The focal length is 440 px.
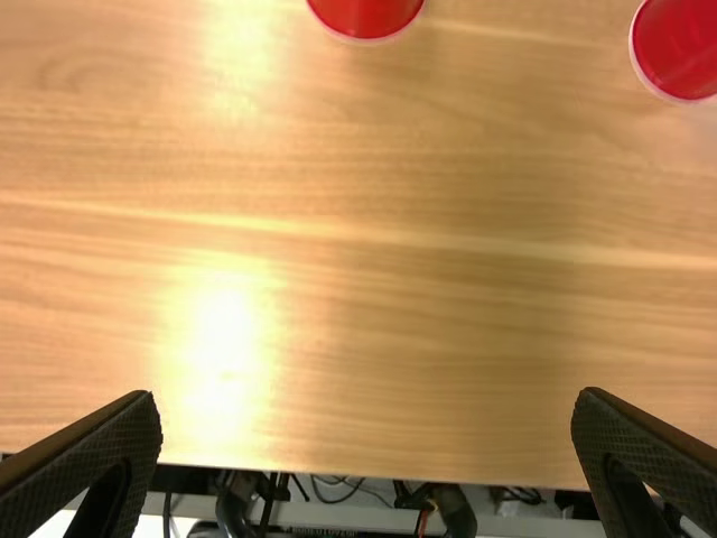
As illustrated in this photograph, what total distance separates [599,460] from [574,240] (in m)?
0.293

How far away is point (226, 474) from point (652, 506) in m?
0.333

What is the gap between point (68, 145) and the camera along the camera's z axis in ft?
1.008

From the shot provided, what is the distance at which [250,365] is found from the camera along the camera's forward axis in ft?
1.038

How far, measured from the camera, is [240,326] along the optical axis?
31.6cm

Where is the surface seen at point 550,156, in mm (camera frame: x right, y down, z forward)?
(144, -85, 333)

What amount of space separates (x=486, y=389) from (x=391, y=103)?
0.739ft

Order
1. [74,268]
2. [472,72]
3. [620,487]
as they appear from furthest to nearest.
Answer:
1. [472,72]
2. [74,268]
3. [620,487]

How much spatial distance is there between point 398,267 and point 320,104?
0.132m

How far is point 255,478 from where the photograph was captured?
1.083 ft

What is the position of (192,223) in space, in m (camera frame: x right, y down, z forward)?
(-0.122, -0.031, 0.314)

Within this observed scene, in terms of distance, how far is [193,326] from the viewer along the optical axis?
12.34 inches

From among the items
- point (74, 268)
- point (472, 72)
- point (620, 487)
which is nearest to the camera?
point (620, 487)

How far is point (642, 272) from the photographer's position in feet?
1.110

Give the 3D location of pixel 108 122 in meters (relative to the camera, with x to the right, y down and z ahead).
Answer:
(-0.181, -0.103, 0.309)

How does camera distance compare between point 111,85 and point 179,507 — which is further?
point 179,507

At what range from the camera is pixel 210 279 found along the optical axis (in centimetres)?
31.4

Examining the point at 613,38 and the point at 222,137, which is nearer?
the point at 222,137

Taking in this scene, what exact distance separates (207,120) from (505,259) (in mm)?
242

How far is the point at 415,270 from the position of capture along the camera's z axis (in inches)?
12.81

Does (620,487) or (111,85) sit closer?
(620,487)

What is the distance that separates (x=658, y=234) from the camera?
1.114 ft

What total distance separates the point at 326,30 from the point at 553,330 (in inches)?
11.08
